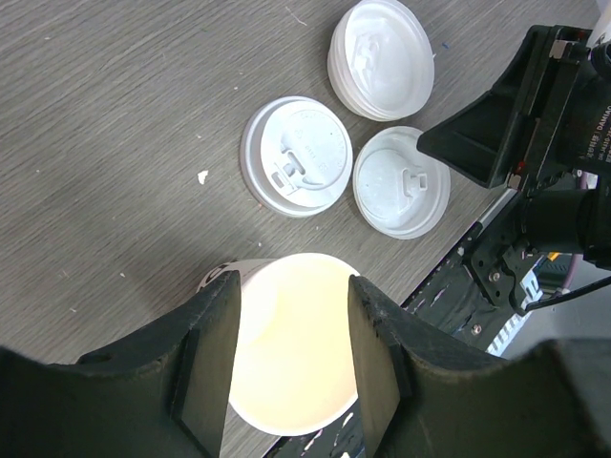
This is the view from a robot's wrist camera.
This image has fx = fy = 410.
Which sits closer to the camera, the spot at x=548, y=365 or the spot at x=159, y=351, in this frame? the spot at x=548, y=365
Estimate how far from the lens the spot at x=79, y=30 is. (Unit: mm) 246 mm
How far off is the spot at x=309, y=328 from the spot at x=548, y=365, in mm? 203 mm
